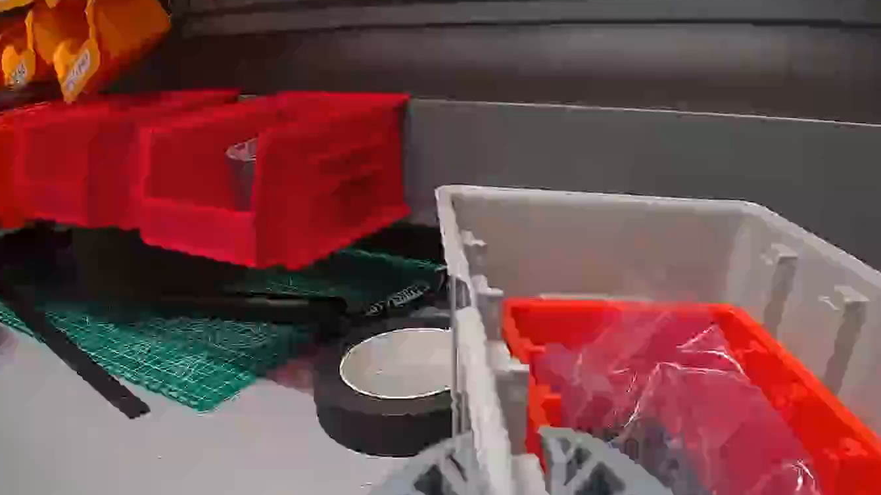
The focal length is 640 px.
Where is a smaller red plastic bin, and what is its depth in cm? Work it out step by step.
Position in the image: (327, 149)
Edges: (139, 180), (402, 180)
Apparent span = 402 - 139 = 263 px
Actual span ≈ 15.2 cm
Depth = focal length · actual span / apparent span = 640 · 15.2 / 263 = 37.0 cm
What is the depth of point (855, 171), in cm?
29.4
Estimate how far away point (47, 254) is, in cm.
60.6
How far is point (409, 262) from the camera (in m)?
0.566
